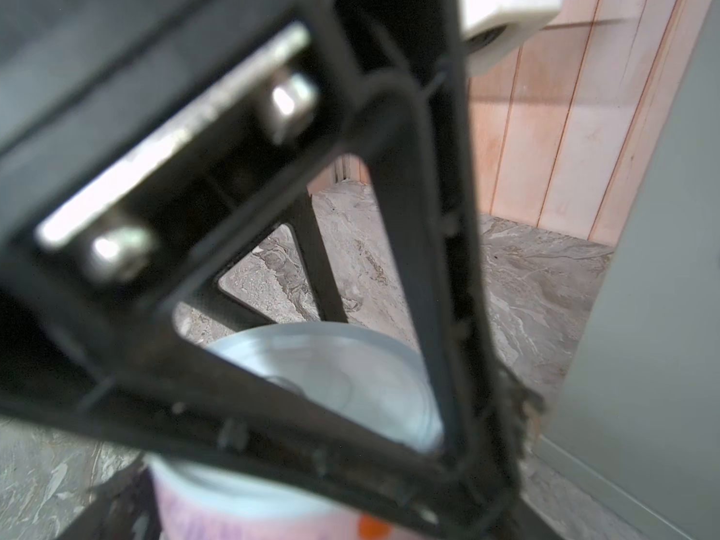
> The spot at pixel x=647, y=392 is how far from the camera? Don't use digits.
seven inches
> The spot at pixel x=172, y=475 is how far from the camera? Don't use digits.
two inches
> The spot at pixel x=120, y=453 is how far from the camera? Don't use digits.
ten inches
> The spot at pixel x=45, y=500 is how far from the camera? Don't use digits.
nine inches
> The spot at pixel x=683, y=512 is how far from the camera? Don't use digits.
eight inches
